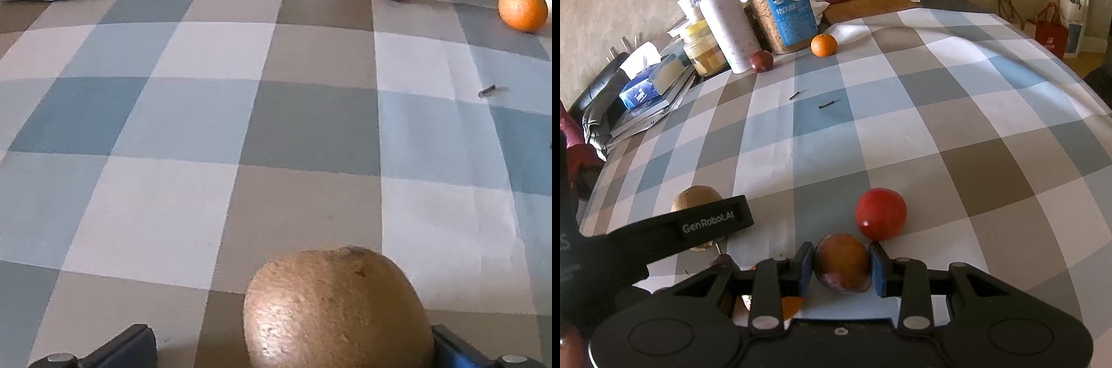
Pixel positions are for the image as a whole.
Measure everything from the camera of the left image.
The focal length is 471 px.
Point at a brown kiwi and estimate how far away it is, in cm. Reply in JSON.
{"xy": [333, 341], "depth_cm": 11.5}
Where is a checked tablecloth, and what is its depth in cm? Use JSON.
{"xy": [163, 127], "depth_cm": 22.4}
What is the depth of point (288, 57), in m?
0.261
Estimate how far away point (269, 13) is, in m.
0.293
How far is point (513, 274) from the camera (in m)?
0.176
